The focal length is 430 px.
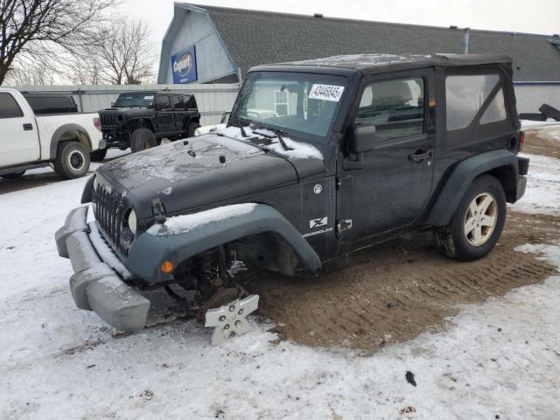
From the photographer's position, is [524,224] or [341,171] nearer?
[341,171]

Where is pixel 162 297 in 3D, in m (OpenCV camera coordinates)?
(-1.00, 0.75, 3.68)

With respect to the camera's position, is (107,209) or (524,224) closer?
(107,209)

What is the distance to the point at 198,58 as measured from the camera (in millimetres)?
24625

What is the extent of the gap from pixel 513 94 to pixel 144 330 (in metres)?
4.10

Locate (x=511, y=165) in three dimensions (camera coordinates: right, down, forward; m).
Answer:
(2.28, -0.44, 4.25)

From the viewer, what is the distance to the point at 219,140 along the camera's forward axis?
3.79 m

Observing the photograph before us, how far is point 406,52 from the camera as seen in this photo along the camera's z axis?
25391 mm

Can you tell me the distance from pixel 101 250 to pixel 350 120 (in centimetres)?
204

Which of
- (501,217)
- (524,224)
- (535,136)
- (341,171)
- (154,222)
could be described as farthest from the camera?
(535,136)

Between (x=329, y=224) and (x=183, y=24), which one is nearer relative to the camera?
(x=329, y=224)

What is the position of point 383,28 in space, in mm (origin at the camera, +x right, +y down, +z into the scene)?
(6514, -11407, 27109)

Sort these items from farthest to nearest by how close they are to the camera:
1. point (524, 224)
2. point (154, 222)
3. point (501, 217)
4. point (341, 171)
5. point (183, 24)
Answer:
point (183, 24), point (524, 224), point (501, 217), point (341, 171), point (154, 222)

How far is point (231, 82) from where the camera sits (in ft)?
68.4

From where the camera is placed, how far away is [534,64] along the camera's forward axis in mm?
31750

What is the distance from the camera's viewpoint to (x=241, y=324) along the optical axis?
3.03 metres

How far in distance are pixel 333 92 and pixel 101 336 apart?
2.51 meters

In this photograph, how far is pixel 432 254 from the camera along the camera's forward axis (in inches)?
177

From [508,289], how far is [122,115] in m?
10.5

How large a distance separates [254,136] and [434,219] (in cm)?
176

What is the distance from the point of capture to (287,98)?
3.73 metres

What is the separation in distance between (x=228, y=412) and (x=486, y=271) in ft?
9.28

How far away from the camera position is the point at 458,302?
3.52 m
